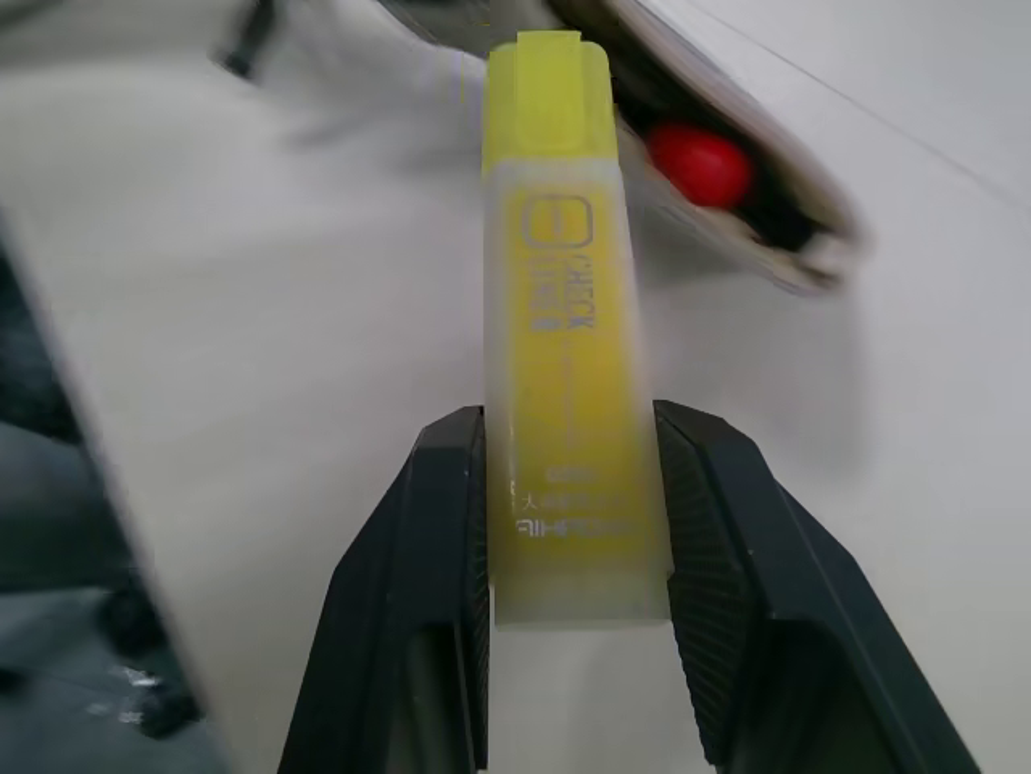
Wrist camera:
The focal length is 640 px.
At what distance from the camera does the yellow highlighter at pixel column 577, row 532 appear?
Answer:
8.0 centimeters.
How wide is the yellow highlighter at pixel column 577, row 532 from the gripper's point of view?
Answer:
2.3 centimeters.
